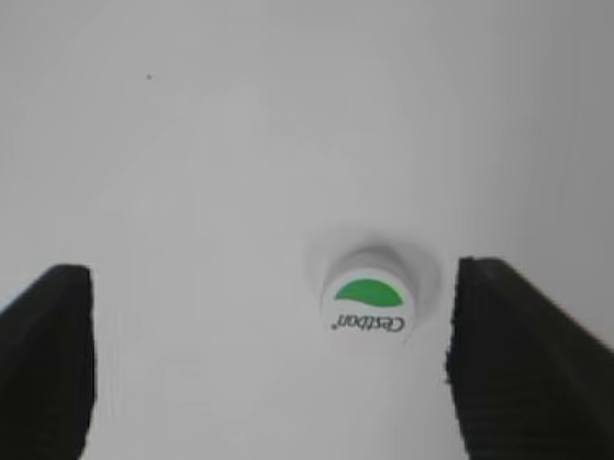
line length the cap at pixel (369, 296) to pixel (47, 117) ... 12.2cm
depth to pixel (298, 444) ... 28.8cm
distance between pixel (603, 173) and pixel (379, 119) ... 6.9cm
